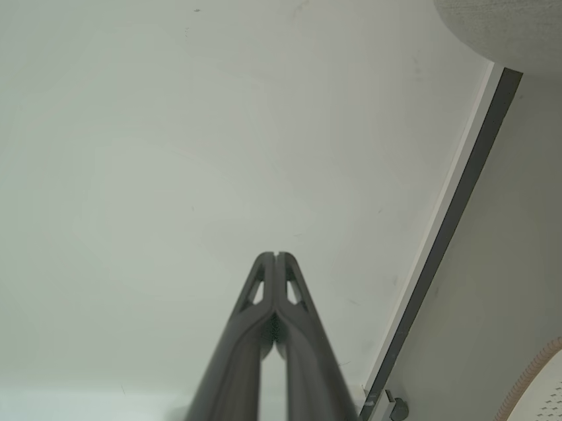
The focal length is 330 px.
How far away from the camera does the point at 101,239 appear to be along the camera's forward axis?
0.71m

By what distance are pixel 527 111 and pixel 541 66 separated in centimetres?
39.5

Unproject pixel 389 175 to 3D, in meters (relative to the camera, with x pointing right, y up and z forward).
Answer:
(0.224, 0.072, 0.681)

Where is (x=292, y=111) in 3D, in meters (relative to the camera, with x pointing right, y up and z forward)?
(0.021, 0.181, 0.608)

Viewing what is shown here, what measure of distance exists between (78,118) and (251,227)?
38.3 cm

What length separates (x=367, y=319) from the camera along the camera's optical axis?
34.52 inches

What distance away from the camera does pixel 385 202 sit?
70.9cm

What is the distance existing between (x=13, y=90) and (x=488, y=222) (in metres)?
0.92

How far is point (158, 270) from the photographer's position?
754 mm

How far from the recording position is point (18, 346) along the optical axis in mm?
844

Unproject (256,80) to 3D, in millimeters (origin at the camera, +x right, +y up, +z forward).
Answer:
(-43, 224, 580)

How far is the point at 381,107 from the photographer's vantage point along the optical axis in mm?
617

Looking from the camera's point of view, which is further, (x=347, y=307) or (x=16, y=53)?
(x=347, y=307)

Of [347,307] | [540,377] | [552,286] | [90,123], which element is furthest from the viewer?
[347,307]

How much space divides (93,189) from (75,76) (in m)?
0.21

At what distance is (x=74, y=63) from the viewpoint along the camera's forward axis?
54.8 centimetres

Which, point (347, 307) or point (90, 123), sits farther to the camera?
point (347, 307)

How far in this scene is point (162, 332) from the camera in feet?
2.79

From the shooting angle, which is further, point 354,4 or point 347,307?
point 347,307

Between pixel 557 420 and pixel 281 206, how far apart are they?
564 millimetres

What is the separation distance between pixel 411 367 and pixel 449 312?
248 mm

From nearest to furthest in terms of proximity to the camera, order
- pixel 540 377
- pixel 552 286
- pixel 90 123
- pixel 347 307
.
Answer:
1. pixel 540 377
2. pixel 552 286
3. pixel 90 123
4. pixel 347 307

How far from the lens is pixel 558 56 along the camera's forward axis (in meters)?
0.24
